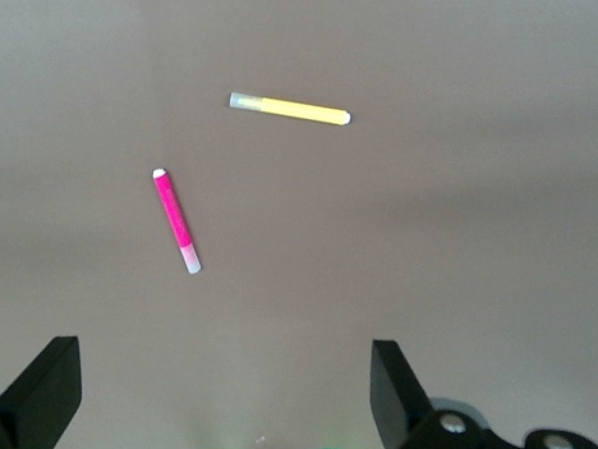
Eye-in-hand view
Question: Would at least one of these be false in the camera view: 'the magenta pen at pixel 175,220 is left of the gripper', 'the gripper is right of the magenta pen at pixel 175,220'?
Answer: No.

Question: Suppose the yellow pen at pixel 290,109 leans over sideways onto the magenta pen at pixel 175,220. Which side of the yellow pen at pixel 290,109 should be propped, left or right, camera's view?
Answer: Left.

